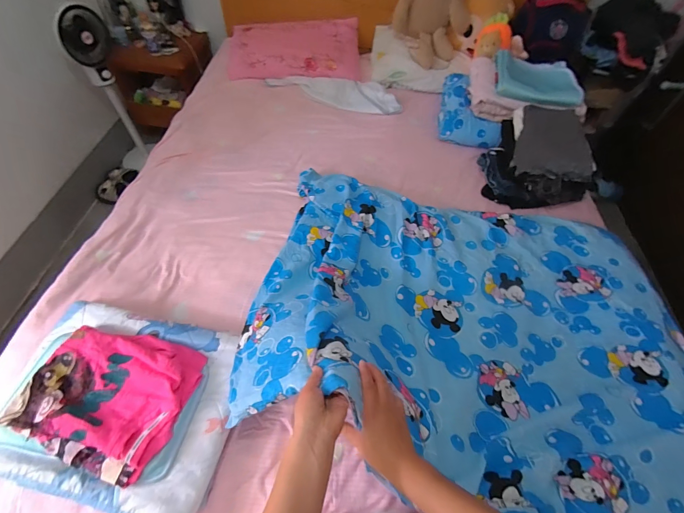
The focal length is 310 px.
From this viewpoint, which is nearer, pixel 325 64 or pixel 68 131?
pixel 325 64

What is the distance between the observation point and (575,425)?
0.723m

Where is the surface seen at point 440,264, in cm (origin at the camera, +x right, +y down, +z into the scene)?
(30.2, 2.5, 94.3)

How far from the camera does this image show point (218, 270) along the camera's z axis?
972 mm

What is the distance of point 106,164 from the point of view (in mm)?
1947

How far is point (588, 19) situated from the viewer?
146.9cm

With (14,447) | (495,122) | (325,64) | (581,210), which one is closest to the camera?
(14,447)

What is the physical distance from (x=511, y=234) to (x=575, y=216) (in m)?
0.376

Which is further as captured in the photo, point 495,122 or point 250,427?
point 495,122

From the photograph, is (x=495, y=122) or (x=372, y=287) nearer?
(x=372, y=287)

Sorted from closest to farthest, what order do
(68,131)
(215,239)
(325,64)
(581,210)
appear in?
(215,239) → (581,210) → (325,64) → (68,131)

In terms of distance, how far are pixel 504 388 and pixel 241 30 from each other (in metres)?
2.047

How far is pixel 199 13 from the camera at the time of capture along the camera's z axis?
1932 millimetres

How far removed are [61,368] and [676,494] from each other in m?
1.372

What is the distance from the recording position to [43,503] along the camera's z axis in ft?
2.164

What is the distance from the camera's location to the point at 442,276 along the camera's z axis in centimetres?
93.3

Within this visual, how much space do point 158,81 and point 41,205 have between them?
38.93 inches

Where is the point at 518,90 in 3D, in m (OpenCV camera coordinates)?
(0.685, -0.644, 1.194)

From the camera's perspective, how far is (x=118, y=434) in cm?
60.6

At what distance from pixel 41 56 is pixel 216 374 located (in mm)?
1877

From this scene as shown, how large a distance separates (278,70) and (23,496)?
1744 mm

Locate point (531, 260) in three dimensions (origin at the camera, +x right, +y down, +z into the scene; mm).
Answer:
(621, 15, 1005)

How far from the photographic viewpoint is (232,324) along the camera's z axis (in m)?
0.883
